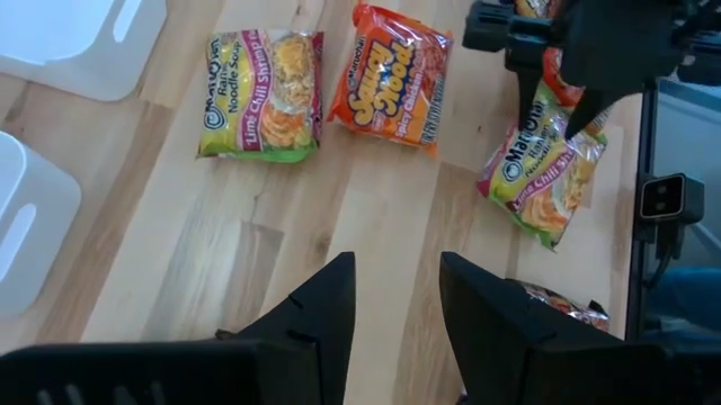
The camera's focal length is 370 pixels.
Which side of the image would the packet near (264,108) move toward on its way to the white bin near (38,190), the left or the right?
Left.

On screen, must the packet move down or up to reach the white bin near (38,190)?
Down.

